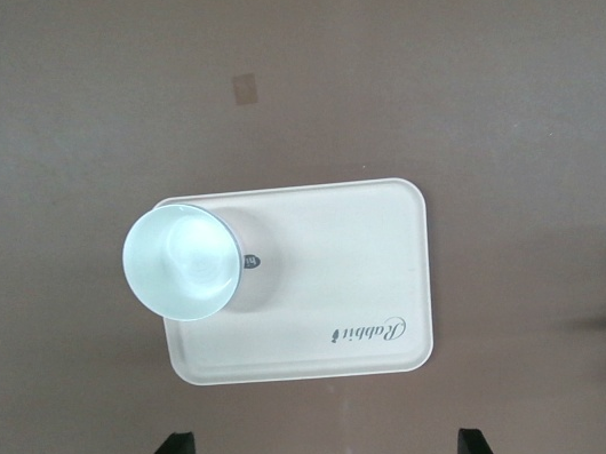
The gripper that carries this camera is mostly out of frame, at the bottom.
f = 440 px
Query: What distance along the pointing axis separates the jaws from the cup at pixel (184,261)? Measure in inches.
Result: 13.0 inches in the pointing direction.
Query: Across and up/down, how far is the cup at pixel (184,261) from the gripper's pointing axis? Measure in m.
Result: You'd move 0.181 meters to the left and 0.045 meters up.
